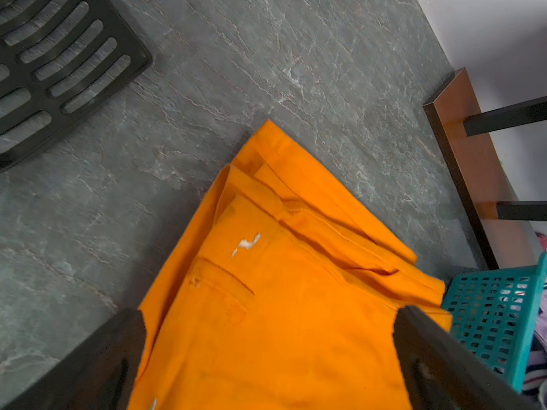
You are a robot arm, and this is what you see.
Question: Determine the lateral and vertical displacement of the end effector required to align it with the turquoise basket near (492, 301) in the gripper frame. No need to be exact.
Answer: right 26 cm, down 18 cm

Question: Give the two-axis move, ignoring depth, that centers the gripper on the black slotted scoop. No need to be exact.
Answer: left 15 cm, up 8 cm

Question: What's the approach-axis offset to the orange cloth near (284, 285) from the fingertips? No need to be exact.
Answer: 9 cm

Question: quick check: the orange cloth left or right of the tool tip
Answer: right

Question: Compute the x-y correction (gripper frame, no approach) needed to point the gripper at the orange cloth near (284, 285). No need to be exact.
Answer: right 2 cm, down 9 cm

